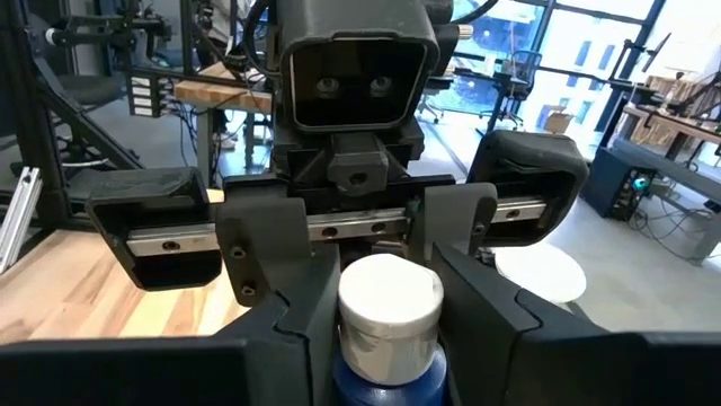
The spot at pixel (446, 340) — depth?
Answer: 9.3 cm
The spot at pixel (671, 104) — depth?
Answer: 302.4 cm
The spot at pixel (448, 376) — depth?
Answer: 9.7 cm
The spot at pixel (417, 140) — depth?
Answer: 14.4 cm
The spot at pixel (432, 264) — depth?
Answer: 10.8 cm
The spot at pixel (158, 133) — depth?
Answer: 284.9 cm
